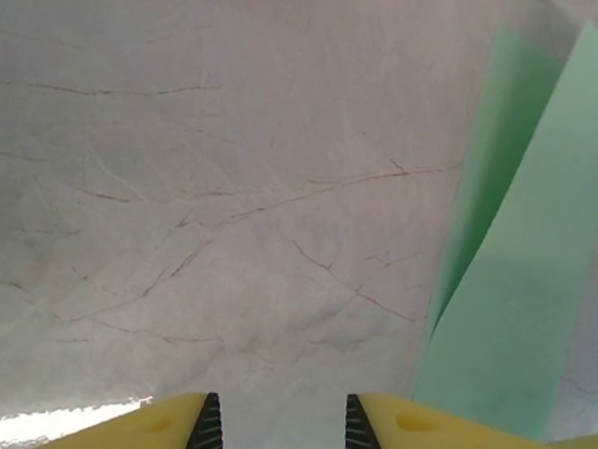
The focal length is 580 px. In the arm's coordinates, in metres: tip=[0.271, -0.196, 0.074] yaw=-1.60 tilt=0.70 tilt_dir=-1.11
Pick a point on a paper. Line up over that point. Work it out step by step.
Paper: at (544, 152)
Spot straight below the gripper: (138, 324)
Offset right in the image ~ 0.166 m
Offset up in the image ~ 0.034 m
Image right, in the arm's axes = (cos(yaw), sin(yaw)) = (cos(-1.60), sin(-1.60)) = (-0.029, -1.000)
Image up, in the arm's axes = (-sin(yaw), cos(yaw)) = (1.000, -0.029)
Move = offset right * image right + offset up * image up = 0.166 * (-0.029, -1.000) + 0.034 * (1.000, -0.029) = (0.029, -0.167) m
Goal = tip + move = (0.271, -0.196) + (0.029, -0.167) = (0.300, -0.363) m
Length of the move = sqrt(0.029**2 + (-0.167)**2) = 0.169 m
Lined up before moving (within 0.02 m)? 0.169 >= 0.02, so no
